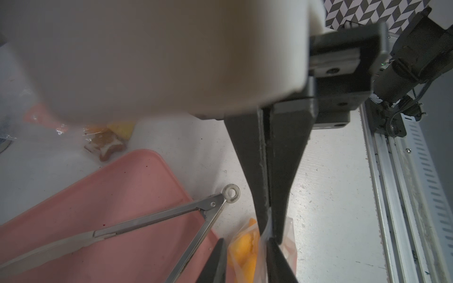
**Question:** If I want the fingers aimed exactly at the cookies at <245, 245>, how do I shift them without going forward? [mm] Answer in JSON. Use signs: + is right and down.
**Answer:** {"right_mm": 9, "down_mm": 83}

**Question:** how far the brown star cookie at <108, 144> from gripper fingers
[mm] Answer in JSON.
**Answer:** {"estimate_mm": 230}

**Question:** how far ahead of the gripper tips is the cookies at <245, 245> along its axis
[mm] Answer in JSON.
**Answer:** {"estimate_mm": 52}

